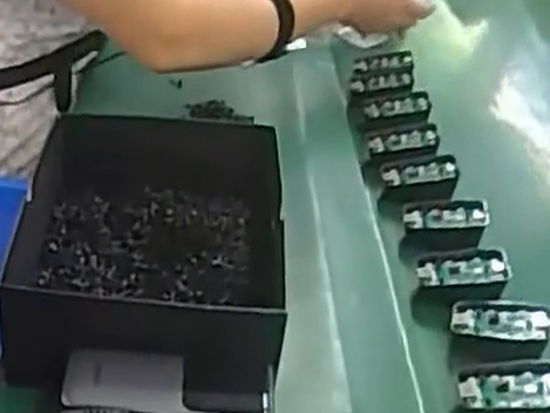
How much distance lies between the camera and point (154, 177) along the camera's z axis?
76.7cm

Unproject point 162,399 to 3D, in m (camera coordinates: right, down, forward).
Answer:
(-0.070, 0.119, 0.539)

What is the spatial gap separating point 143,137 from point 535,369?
357 millimetres

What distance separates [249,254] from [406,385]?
0.494 feet

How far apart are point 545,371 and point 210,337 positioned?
23.9 centimetres

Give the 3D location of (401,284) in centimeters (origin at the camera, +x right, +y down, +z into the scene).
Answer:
(10.6, 6.8, 78.6)

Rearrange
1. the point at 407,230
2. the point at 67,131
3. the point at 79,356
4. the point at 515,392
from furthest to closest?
the point at 407,230
the point at 67,131
the point at 515,392
the point at 79,356

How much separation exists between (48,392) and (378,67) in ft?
2.05

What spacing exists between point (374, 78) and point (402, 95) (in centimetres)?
7.2

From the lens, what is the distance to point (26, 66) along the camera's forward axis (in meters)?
0.98

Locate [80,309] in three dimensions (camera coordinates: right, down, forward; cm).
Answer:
(-12.5, 6.5, 55.4)

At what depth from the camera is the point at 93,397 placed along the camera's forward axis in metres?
0.54

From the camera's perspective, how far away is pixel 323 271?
74.2 centimetres

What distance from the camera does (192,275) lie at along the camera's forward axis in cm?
67.8

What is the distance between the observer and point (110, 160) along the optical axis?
0.76m

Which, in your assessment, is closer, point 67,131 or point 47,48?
point 67,131

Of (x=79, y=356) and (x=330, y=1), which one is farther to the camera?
(x=330, y=1)

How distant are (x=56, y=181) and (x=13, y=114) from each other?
0.29 metres

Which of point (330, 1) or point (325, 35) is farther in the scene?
point (325, 35)

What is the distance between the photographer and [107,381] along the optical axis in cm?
54.7

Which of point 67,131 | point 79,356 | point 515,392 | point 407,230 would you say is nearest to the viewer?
point 79,356

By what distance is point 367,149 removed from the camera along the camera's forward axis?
0.93 m

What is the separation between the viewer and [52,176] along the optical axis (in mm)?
737
